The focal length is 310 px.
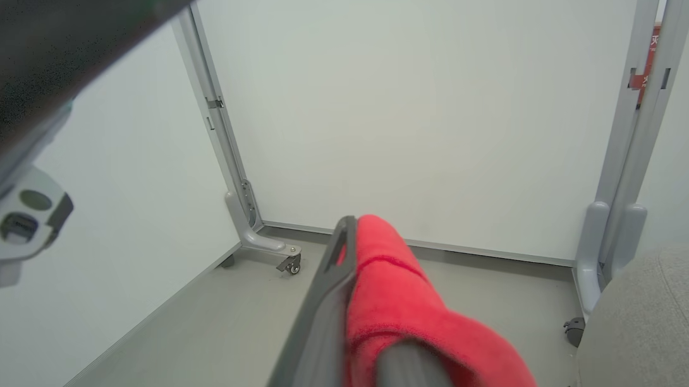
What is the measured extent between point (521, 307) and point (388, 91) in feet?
1.926

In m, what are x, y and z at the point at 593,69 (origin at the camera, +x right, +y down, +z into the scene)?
(0.454, -0.227, 0.547)

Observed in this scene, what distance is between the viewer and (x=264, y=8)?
755mm

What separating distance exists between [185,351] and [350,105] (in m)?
0.723

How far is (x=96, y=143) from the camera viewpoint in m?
0.611

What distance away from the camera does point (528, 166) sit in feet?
2.173

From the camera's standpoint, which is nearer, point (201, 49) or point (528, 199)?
point (528, 199)

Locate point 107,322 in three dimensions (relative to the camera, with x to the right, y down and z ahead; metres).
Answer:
(-0.506, 0.276, 0.644)

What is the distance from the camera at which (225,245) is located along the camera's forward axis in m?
0.923

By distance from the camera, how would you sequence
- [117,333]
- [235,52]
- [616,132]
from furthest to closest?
[235,52]
[117,333]
[616,132]

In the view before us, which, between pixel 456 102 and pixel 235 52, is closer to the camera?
pixel 456 102

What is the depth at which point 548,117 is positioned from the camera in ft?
1.998

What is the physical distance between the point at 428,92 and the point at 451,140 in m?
0.120

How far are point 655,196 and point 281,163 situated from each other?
0.889 meters

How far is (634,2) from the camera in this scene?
1.592ft

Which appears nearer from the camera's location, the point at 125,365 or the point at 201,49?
the point at 125,365

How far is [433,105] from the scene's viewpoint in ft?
2.273

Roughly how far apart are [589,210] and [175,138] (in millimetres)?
955

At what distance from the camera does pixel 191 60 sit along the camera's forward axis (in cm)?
78.4

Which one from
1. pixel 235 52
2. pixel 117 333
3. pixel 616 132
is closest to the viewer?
pixel 616 132

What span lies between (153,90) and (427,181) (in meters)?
0.678

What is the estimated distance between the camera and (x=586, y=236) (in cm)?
65.6

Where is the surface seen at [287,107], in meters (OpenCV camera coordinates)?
(-0.154, -0.235, 0.852)
